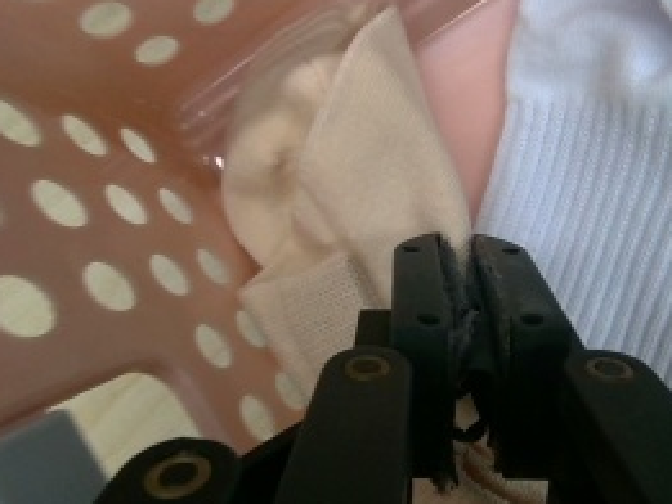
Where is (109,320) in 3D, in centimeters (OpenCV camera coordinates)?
(-3.3, 1.0, 8.7)

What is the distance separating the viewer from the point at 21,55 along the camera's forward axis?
0.100 metres

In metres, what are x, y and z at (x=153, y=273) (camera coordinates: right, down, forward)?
(-0.031, 0.004, 0.102)

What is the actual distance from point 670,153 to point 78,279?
0.100m

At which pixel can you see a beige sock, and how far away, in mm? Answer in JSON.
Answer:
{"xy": [346, 204], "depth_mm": 107}

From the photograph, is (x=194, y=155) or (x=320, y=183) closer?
(x=320, y=183)

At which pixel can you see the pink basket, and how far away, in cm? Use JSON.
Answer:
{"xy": [19, 178], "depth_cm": 8.8}

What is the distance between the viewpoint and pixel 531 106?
0.116 meters

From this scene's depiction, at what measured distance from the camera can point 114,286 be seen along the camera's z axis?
0.092 metres

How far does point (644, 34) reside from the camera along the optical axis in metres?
0.096

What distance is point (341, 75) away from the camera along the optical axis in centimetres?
10.5

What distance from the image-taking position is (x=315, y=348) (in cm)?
11.3

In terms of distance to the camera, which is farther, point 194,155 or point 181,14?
point 194,155

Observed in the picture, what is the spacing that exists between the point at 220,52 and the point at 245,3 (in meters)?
0.014

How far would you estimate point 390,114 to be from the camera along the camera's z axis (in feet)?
0.345

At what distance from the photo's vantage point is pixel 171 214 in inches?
4.65

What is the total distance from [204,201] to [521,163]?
7.2 cm

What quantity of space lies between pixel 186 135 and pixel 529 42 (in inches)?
3.22
